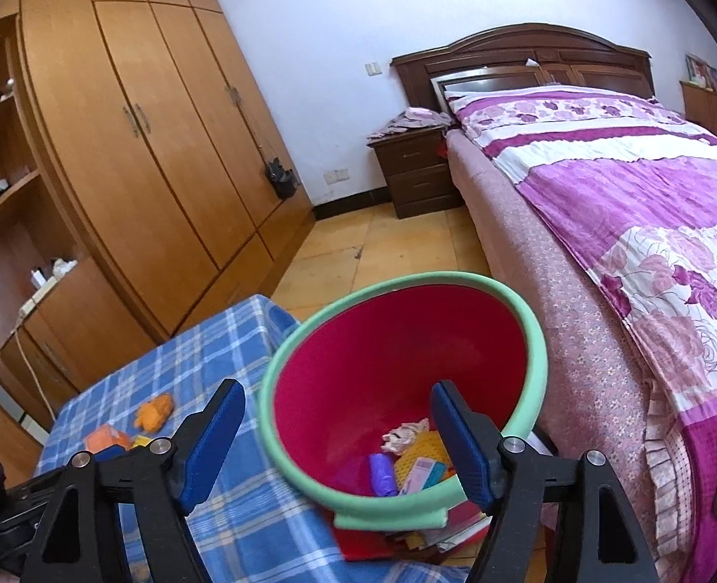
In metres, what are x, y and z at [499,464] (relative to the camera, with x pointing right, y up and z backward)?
(0.039, -0.046, -0.066)

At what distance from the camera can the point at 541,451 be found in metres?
0.35

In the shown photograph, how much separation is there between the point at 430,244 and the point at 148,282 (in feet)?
4.19

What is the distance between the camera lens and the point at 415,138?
1542 mm

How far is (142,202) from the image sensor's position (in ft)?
2.83

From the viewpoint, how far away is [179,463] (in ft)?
0.20

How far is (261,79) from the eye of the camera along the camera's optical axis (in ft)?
5.51

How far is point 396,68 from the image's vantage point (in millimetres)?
1554

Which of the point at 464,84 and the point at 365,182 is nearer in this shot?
the point at 464,84

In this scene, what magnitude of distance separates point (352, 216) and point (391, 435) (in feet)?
6.27

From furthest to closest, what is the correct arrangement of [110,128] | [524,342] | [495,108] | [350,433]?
[495,108] → [110,128] → [350,433] → [524,342]

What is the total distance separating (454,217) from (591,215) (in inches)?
51.23

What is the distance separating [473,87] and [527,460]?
2.00 metres

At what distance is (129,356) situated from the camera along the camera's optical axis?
31.77 inches

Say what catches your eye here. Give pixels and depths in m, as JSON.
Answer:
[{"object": "small box", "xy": [422, 474], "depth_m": 0.326}, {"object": "bin", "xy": [530, 355], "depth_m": 0.183}, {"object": "crumpled paper", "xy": [404, 434], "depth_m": 0.405}, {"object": "purple wrapper", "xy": [381, 474], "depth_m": 0.364}]

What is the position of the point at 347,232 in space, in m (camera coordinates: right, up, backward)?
(-0.072, 0.384, -1.977)

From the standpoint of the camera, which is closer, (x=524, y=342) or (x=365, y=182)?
(x=524, y=342)

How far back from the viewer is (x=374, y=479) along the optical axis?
361mm
